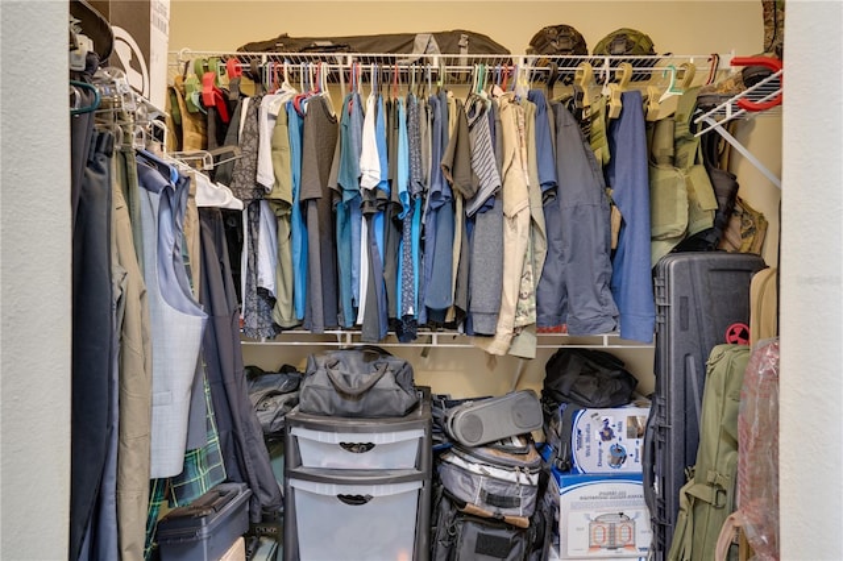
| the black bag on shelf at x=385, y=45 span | 1.00 metres |
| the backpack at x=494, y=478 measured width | 0.34 metres |
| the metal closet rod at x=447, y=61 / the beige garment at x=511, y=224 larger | the metal closet rod |
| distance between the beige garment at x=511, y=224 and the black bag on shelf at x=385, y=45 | 0.90 metres |
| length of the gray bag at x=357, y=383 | 0.36 metres |
